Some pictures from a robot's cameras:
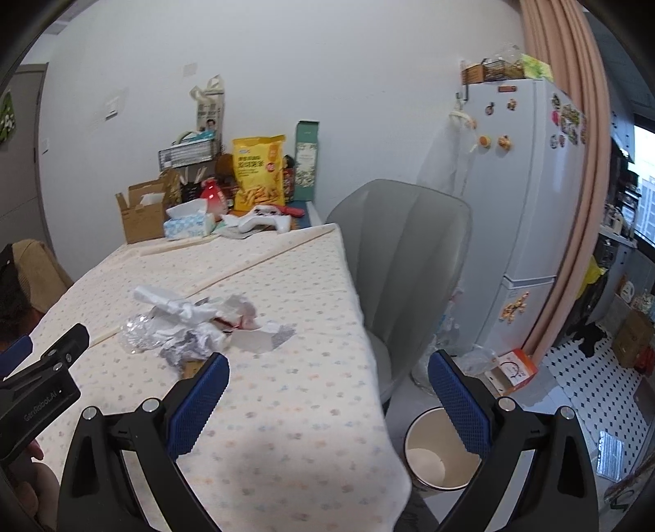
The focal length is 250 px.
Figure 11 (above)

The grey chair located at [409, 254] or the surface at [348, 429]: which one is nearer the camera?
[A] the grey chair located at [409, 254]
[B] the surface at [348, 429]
B
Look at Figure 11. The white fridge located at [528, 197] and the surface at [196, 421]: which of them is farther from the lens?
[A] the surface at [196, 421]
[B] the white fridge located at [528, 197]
B
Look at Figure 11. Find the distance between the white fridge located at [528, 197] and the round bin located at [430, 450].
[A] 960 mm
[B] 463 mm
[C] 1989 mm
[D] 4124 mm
A
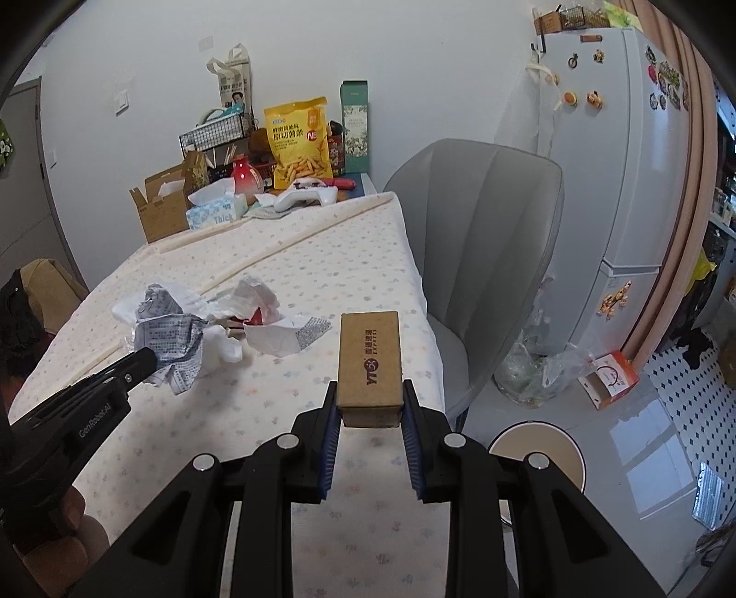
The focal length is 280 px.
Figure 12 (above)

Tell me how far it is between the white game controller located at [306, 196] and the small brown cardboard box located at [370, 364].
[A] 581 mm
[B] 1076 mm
A
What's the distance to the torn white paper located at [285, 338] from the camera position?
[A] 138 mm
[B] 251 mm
B
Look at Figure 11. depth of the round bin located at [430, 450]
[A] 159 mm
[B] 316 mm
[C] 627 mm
C
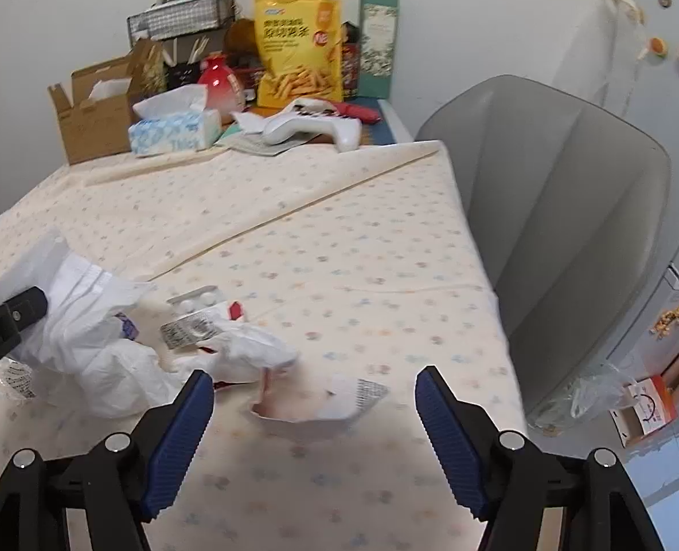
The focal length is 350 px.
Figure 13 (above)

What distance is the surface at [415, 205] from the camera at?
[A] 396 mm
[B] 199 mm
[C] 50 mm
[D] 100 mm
A
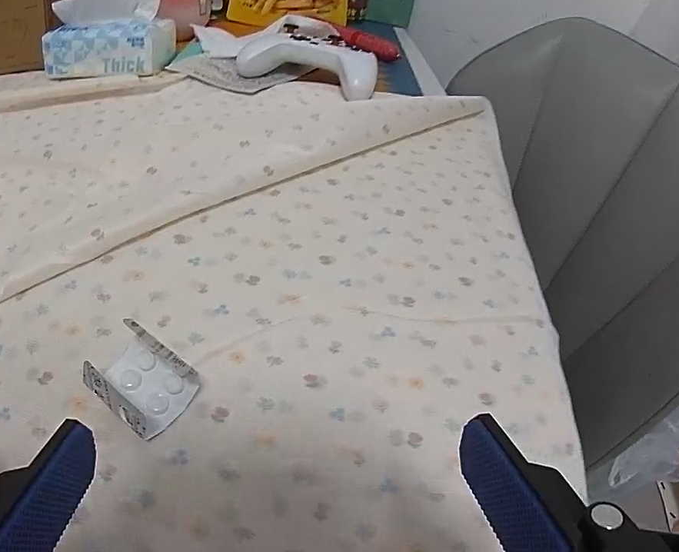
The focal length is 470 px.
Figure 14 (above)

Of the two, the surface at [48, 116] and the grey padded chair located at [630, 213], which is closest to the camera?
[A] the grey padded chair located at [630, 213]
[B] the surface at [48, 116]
B
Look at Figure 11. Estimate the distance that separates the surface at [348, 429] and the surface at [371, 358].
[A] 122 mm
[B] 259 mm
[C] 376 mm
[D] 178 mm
A
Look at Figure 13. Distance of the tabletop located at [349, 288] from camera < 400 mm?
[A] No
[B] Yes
B
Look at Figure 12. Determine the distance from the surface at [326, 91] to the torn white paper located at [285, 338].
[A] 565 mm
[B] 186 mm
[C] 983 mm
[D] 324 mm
C
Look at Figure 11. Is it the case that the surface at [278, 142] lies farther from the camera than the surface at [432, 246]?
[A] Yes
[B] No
A
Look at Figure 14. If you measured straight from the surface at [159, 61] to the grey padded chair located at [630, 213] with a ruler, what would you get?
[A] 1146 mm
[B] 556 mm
B
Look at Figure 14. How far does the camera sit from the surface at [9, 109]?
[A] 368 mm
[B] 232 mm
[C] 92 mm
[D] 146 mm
A
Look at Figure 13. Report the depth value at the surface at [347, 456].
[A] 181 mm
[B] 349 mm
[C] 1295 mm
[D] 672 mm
A
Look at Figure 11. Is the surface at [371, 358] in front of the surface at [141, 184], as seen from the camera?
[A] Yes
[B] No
A
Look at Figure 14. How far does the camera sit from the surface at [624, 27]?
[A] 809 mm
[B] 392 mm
A
